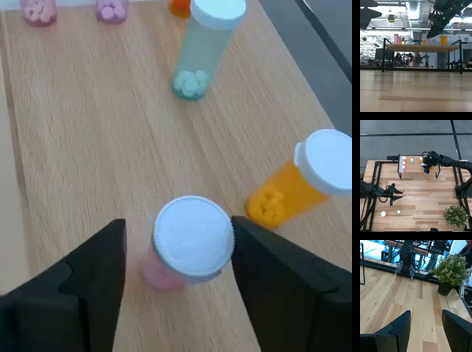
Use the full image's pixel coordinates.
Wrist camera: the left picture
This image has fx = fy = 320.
Work out where to send the fingers, relative to themselves, to reach the orange bottle at (304, 186). Answer: Right by 52 mm, up by 7 mm and forward by 22 mm.
to reach the green bottle at (203, 54) the gripper should move how much each direction in its frame Answer: Right by 18 mm, up by 58 mm and forward by 84 mm.
